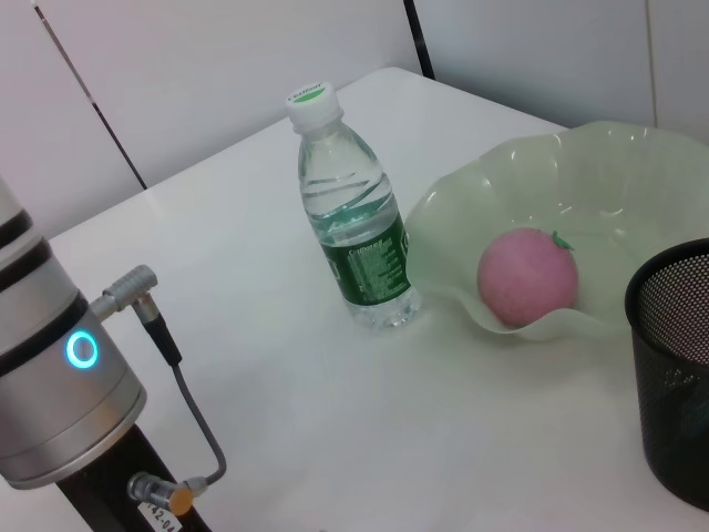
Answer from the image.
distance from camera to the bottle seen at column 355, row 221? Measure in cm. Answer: 43.2 centimeters
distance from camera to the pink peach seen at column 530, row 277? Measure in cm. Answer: 40.6 centimeters
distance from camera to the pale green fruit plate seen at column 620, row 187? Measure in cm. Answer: 49.3 centimeters
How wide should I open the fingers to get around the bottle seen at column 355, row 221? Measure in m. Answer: 0.058 meters
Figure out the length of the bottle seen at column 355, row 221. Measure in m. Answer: 0.179 meters
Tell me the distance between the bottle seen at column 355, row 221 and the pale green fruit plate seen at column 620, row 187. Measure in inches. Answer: 8.1 inches
